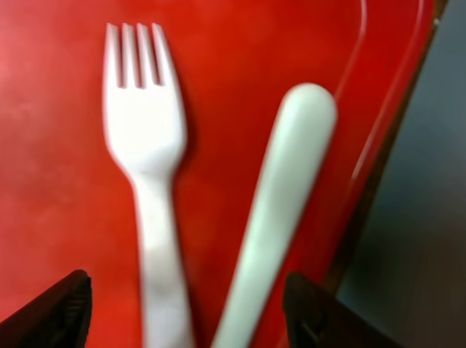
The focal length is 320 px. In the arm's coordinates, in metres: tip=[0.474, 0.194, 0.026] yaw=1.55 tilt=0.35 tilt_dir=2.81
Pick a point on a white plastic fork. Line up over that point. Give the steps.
White plastic fork: pixel (145, 161)
Going straight down, the gripper lands at: (178, 254)
Offset right in the picture ~ -0.013 m
Offset up in the picture ~ 0.035 m
Picture right, in the arm's axes = (cos(yaw), sin(yaw)) = (cos(1.55), sin(1.55)) = (0.021, 1.000)
Picture up, in the arm's axes = (-sin(yaw), cos(yaw)) = (-1.000, 0.021)
Move = offset right * picture right + offset up * picture up = -0.013 * (0.021, 1.000) + 0.035 * (-1.000, 0.021) = (-0.035, -0.012) m
Goal = tip + move = (0.474, 0.194) + (-0.035, -0.012) = (0.439, 0.182) m
Distance to move = sqrt((-0.035)**2 + (-0.012)**2) = 0.037 m
Lined up already (within 0.02 m)? 0.037 >= 0.02, so no
